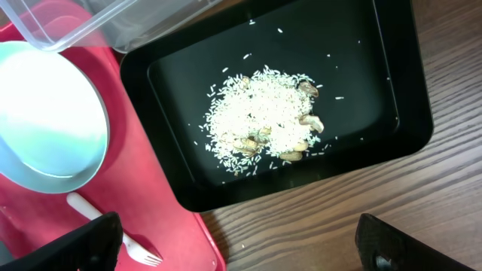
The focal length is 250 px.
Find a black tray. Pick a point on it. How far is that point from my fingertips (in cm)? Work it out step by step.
Where the fingertips would meet: pixel (238, 224), depth ≈ 9.5 cm
Black tray: pixel (376, 90), depth ≈ 25.7 cm
Ahead = object depth - fingertip depth = 25.7 - 9.5 = 16.2 cm
Right of the fingertips ≈ 14.7 cm
Down from the fingertips ≈ -8.2 cm
Total distance = sqrt(ahead^2 + right^2 + down^2) = sqrt(16.2^2 + 14.7^2 + (-8.2)^2) = 23.4 cm
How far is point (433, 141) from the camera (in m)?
0.266
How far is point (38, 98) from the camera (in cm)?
29.7
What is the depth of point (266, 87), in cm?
26.6
